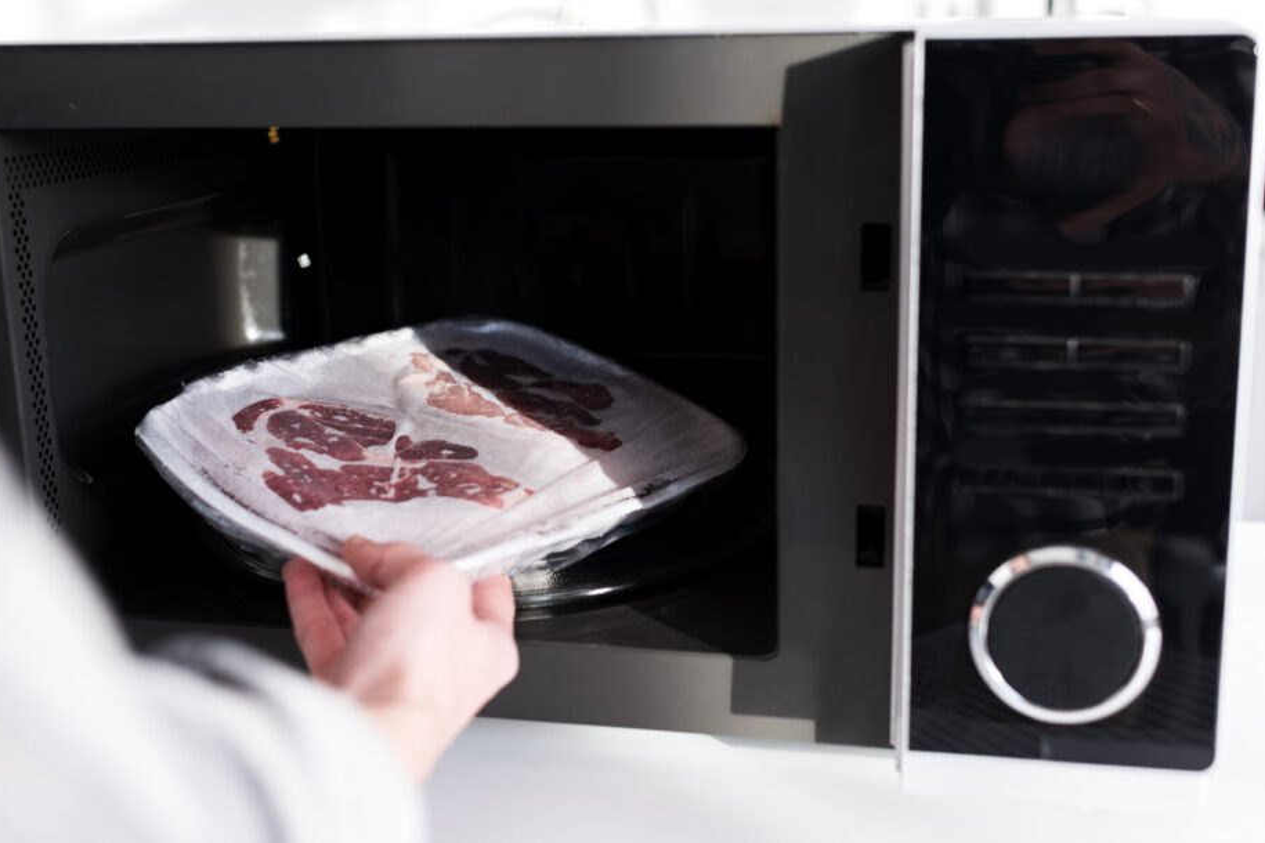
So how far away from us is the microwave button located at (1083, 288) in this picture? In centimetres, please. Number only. 67.4
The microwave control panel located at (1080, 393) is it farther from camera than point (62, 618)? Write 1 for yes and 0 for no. 1
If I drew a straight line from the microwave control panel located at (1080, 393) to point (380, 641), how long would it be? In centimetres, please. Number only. 26.2
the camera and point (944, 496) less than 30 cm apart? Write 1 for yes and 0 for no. 0
